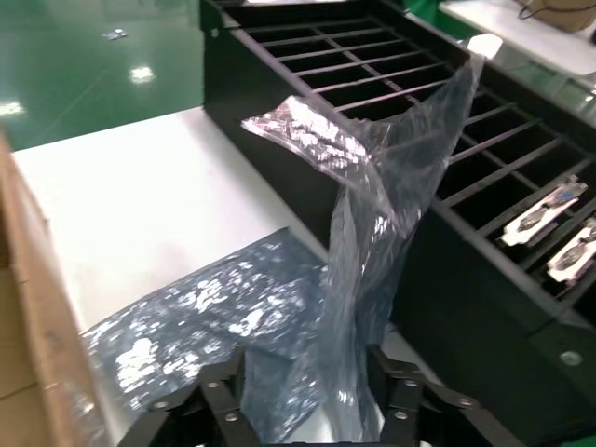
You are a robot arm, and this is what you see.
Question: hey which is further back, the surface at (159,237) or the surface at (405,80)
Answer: The surface at (405,80).

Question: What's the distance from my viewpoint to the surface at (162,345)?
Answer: About 0.309 m.

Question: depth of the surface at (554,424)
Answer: About 0.256 m.

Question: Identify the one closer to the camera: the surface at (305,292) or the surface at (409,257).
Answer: The surface at (409,257).

